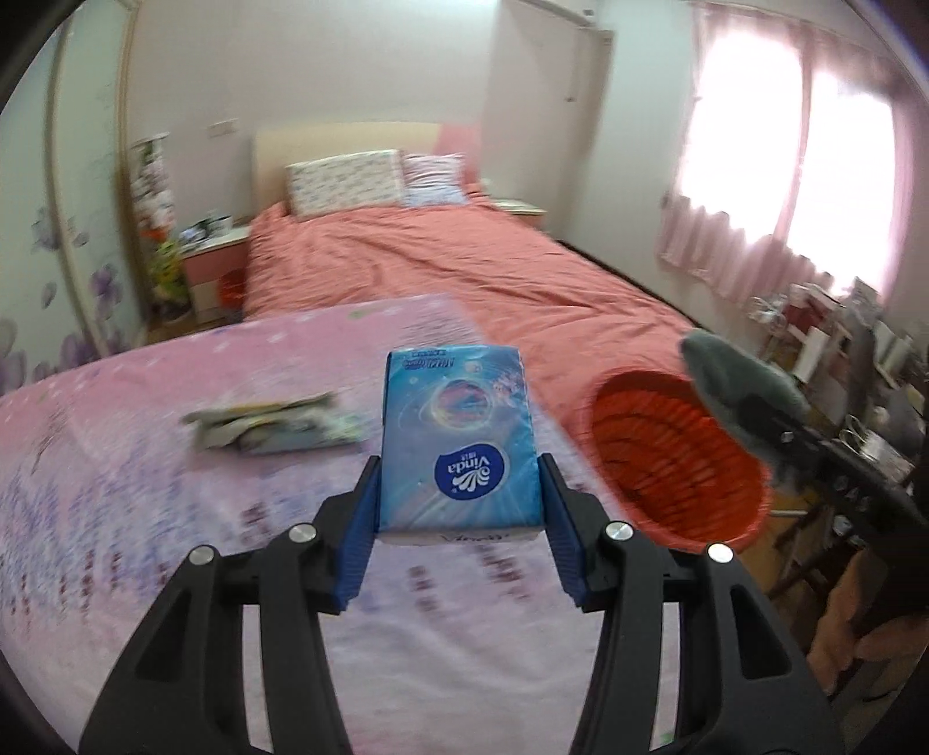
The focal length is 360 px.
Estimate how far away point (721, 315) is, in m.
1.944
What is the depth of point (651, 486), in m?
0.491
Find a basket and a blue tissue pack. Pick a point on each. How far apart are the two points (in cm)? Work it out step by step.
Basket: at (668, 453), depth ≈ 45.7 cm
Blue tissue pack: at (459, 442), depth ≈ 10.7 cm
Difference in the image plane ≈ 31.8 cm
Depth difference = 45.7 − 10.7 = 35.0 cm
Straight-line distance = √(difference in the image plane² + depth difference²) = √(31.8² + 35.0²) = 47.3 cm
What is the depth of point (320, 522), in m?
0.077
